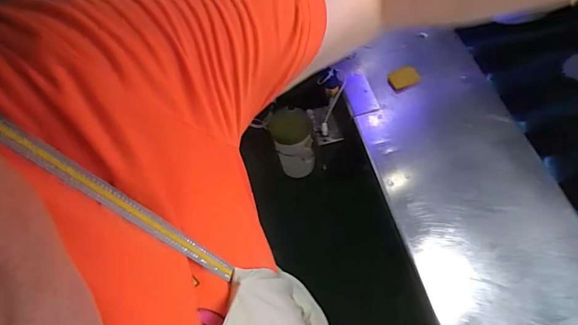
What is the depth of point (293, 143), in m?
0.783
